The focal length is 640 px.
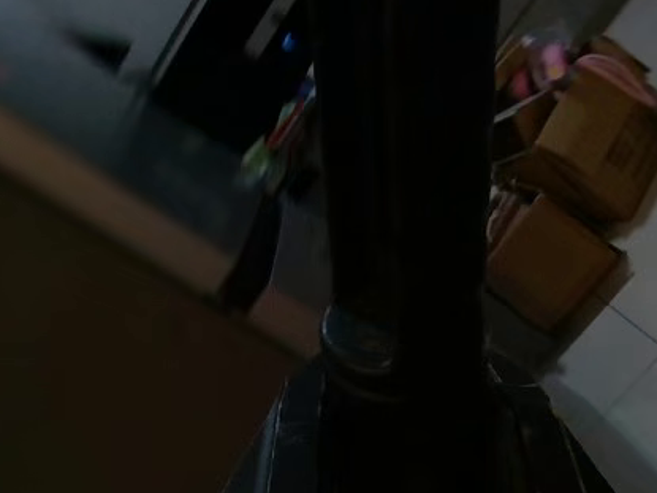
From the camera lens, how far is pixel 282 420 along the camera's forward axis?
80 millimetres

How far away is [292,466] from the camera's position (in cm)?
7.1

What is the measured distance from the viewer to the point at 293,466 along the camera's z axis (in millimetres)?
71

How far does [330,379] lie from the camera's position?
81 millimetres

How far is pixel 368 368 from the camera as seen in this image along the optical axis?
76mm
